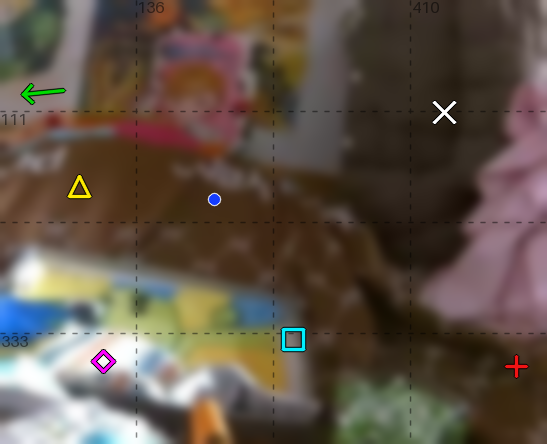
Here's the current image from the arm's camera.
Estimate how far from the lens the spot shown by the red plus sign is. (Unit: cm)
That's 52.4 cm.

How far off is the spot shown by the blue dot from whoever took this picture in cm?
Roughly 82.6 cm from the viewpoint.

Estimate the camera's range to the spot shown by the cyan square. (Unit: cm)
I'd say 62.2 cm.

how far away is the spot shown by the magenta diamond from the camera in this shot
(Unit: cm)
46.7 cm or so.

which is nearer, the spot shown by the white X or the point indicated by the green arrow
The spot shown by the white X is nearer.

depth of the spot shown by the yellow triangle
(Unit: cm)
75.8 cm or so.

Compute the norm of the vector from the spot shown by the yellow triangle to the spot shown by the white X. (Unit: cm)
Approximately 63.2 cm.

